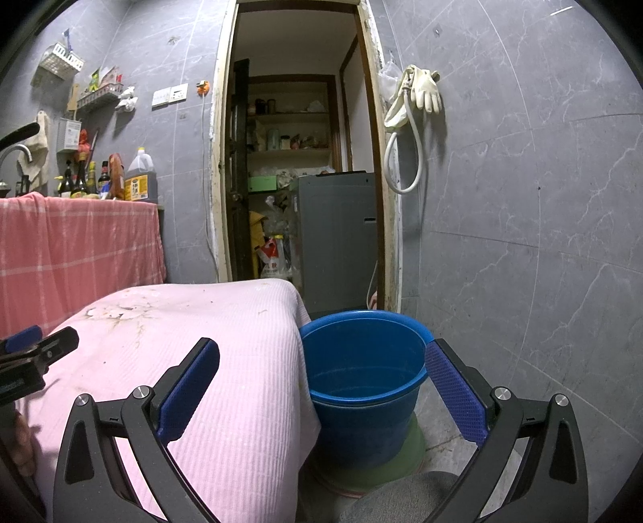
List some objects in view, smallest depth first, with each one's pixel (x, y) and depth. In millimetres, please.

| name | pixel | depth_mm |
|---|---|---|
| pink ribbed cloth | [243, 449] | 142 |
| blue plastic bucket | [366, 370] | 540 |
| white rubber glove | [425, 93] | 639 |
| clear plastic jug | [141, 184] | 716 |
| white rubber glove | [396, 117] | 784 |
| gray refrigerator | [332, 226] | 1328 |
| green box | [263, 183] | 1920 |

